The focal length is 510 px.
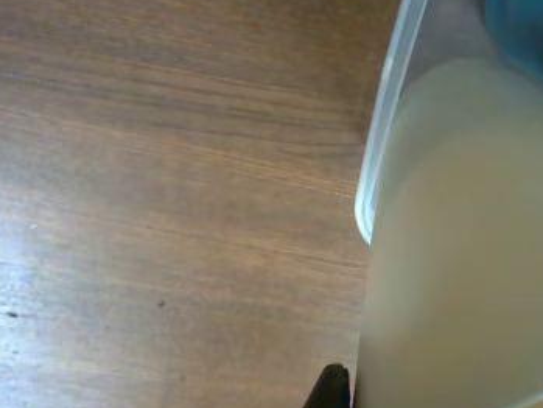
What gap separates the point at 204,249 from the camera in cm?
31.3

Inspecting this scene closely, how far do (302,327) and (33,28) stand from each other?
0.729ft

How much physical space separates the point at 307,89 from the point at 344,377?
20.8 centimetres

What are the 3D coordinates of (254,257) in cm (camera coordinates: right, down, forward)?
(-0.9, 3.3, 31.2)

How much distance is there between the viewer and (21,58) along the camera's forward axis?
283 millimetres

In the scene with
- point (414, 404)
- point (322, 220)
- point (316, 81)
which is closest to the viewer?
point (414, 404)

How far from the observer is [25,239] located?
322mm

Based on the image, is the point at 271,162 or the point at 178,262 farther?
the point at 178,262

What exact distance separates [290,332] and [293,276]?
42 millimetres

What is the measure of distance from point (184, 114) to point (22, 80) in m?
0.083

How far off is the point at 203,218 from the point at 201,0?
4.65 inches

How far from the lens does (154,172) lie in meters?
0.298

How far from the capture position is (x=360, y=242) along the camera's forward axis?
30.1cm

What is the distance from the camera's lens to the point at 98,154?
0.298m

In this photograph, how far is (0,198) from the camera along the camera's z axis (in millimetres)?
313

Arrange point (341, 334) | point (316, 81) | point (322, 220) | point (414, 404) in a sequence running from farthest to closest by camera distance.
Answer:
point (341, 334)
point (322, 220)
point (316, 81)
point (414, 404)

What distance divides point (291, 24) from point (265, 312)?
0.173 meters

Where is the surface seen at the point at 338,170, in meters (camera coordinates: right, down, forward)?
(0.039, -0.019, 0.286)

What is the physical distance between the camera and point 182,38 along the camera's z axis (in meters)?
0.270

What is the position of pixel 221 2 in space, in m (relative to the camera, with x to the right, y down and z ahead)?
(-0.024, -0.100, 0.261)

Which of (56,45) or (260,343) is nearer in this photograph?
(56,45)

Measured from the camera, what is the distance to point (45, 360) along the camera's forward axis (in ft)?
1.160

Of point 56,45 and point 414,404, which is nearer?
point 414,404
